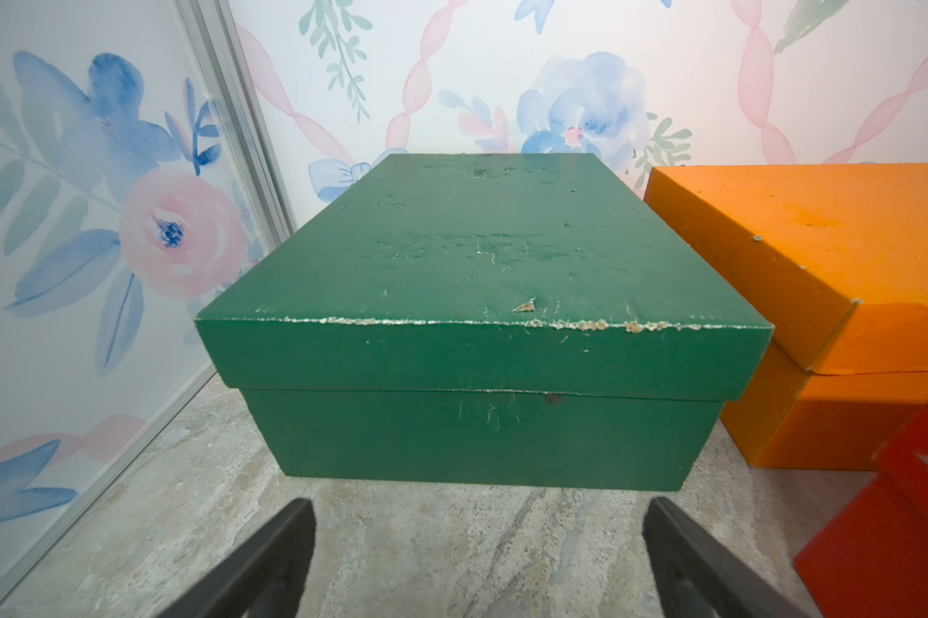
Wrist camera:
The red shoebox at (893, 561) — how much sideways and how much up or down to line up? I need it in centimetres. right: 15.6 centimetres, down: 4.9 centimetres
Calculate the tool-frame translation, excluding approach, that aligns the gripper with the lid at (480, 271). I need it in centimetres. left: 0.1 centimetres, up: 2.6 centimetres
Aligning with the orange shoebox at (848, 247). Lateral correction? Vertical correction? I need it in centimetres. right: 20.1 centimetres, up: 3.3 centimetres
Along the tool's pointing axis, how far past the tip is the red shoebox at (893, 561)? I need it in centimetres. 1.6 centimetres
